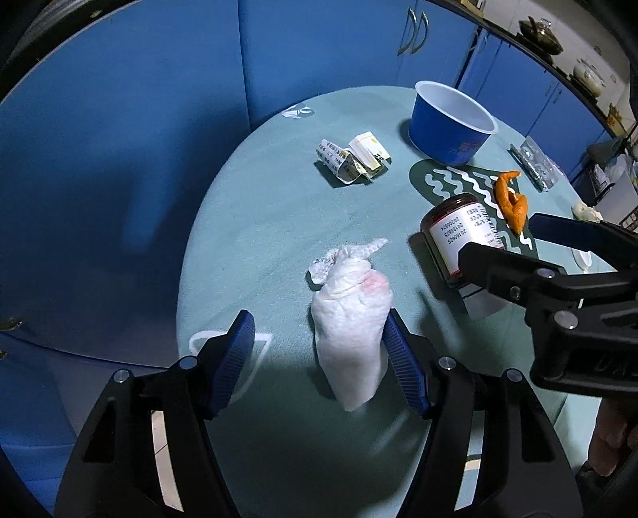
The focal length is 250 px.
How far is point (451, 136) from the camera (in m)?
0.163
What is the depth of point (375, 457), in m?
0.094
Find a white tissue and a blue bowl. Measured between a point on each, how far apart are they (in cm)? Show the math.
White tissue: pixel (351, 306), depth ≈ 10.5 cm
Blue bowl: pixel (450, 124), depth ≈ 15.3 cm
Gap across the image ≈ 15.4 cm
Depth gap = 15.3 - 10.5 = 4.8 cm
Straight-line distance = sqrt(gap across the image^2 + depth gap^2) = sqrt(15.4^2 + 4.8^2) = 16.1 cm
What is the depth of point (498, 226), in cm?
16.8
